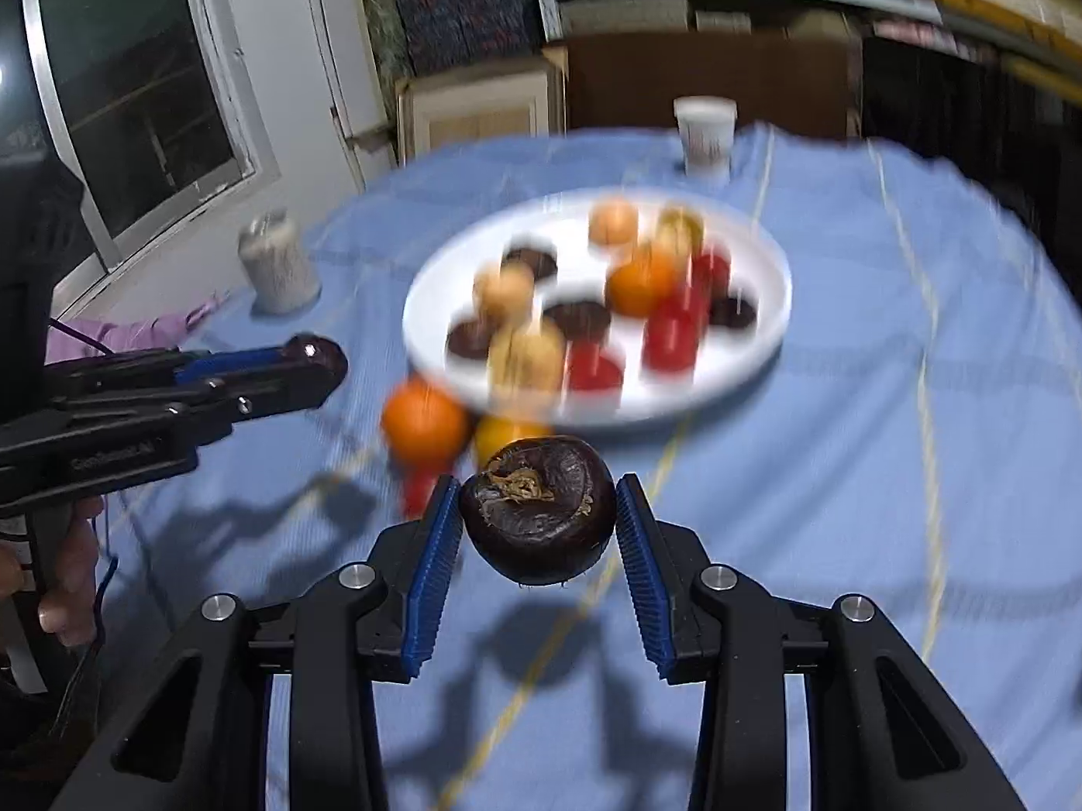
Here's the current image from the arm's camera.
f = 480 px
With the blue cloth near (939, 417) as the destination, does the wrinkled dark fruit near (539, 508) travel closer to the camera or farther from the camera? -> farther
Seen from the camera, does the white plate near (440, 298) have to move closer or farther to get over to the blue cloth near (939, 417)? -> closer
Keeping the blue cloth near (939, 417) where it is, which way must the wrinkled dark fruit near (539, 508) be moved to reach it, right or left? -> right
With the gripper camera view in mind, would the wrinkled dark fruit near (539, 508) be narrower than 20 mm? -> no
